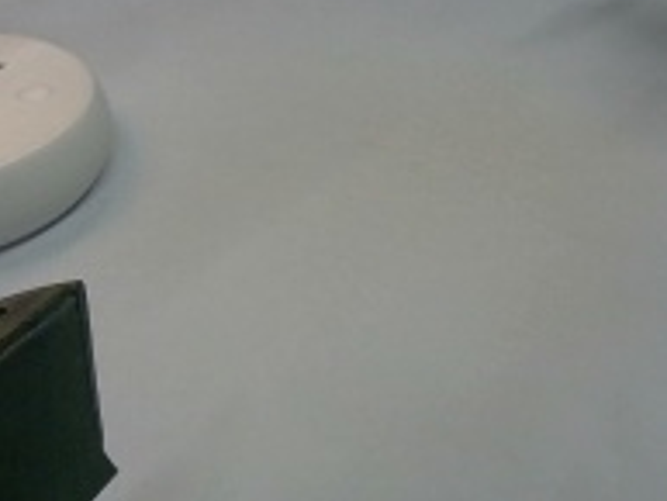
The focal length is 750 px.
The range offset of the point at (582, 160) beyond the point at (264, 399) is 3.6 inches.
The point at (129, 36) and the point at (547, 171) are 8.5 inches apart.
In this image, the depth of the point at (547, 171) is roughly 11.2 inches.
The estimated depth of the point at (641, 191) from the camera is 10.8 inches.
